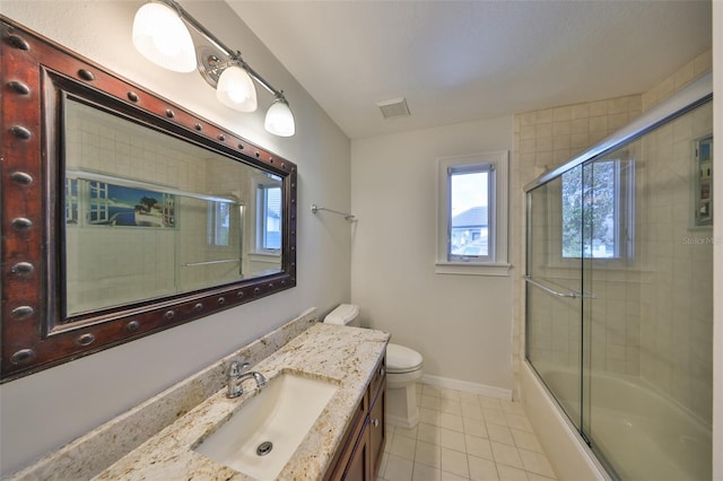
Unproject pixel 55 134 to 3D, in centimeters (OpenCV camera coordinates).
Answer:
(-70, -24, 54)

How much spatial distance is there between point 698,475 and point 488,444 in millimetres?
909

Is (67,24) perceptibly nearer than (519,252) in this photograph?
Yes

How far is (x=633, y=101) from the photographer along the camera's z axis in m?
1.68

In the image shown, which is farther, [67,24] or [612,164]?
[612,164]

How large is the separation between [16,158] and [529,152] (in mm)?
2560

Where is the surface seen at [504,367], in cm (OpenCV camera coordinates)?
(118, 105, 198)

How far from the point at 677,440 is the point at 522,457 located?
0.78 meters

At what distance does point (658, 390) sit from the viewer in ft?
4.89

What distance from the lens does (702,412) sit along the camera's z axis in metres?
1.27

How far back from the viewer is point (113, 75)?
0.64 m

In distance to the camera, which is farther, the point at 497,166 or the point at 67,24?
the point at 497,166

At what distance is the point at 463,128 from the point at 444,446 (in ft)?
7.76

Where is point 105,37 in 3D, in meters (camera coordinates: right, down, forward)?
(-0.69, -0.55, 0.64)

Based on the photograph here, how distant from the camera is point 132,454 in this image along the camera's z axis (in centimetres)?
64

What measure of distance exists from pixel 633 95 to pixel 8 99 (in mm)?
2965

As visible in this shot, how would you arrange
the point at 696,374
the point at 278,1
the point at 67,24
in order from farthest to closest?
the point at 696,374, the point at 278,1, the point at 67,24

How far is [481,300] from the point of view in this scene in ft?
6.62

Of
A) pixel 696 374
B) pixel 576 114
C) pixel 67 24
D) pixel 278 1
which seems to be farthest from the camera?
pixel 576 114

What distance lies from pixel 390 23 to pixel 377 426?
6.62 ft

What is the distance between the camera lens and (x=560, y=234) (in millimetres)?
1788

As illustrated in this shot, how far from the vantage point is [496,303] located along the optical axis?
1.99 meters

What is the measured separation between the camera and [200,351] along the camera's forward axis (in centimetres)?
88
